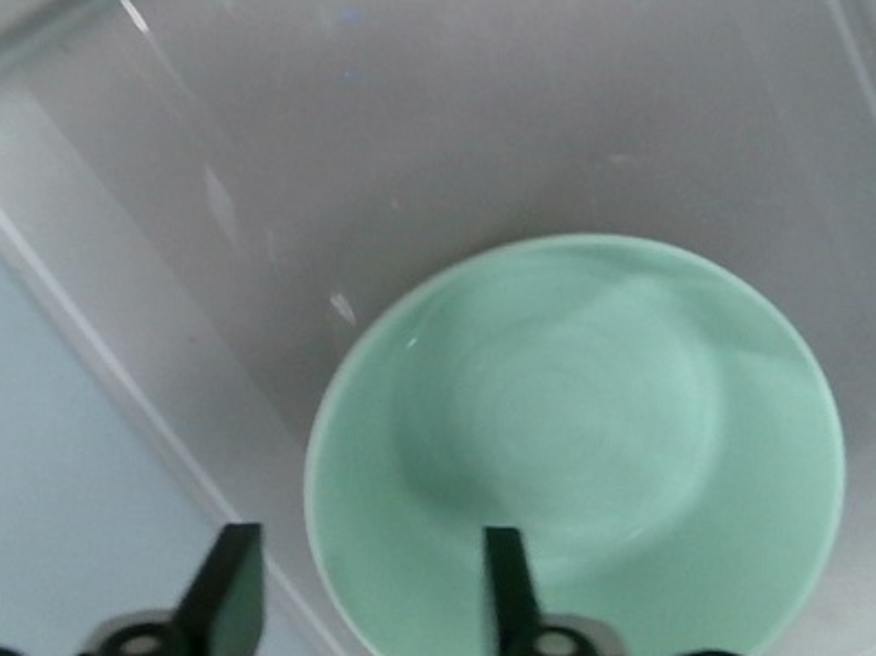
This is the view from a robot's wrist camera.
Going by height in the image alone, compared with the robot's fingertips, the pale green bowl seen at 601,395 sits higher.
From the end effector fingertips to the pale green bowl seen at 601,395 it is 10 cm.
